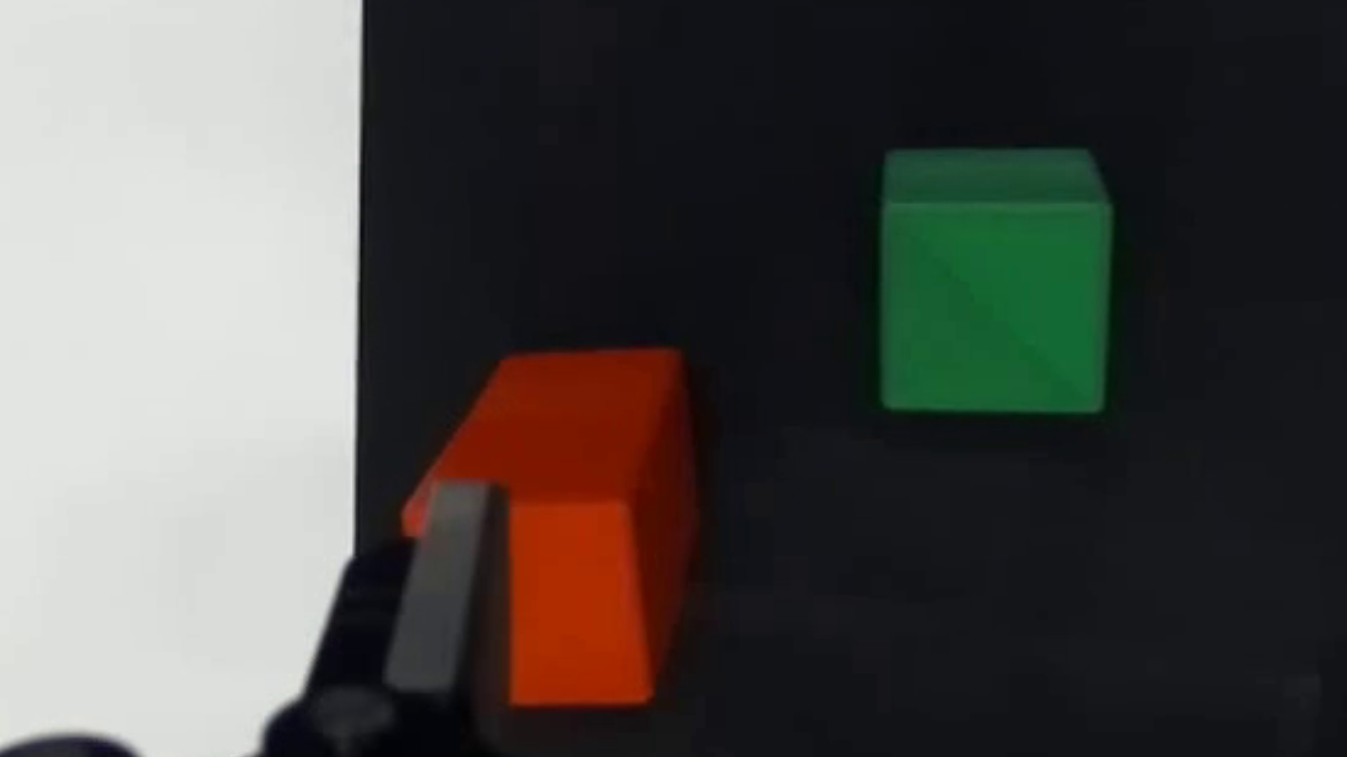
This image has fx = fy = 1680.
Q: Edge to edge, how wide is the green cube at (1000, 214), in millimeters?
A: Close to 49 millimeters.
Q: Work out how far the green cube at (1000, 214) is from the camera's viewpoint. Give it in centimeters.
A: Somewhere near 36.6 centimeters.
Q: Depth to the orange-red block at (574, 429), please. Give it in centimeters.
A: Somewhere near 39.3 centimeters.
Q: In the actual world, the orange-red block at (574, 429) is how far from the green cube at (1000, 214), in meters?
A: 0.109 meters
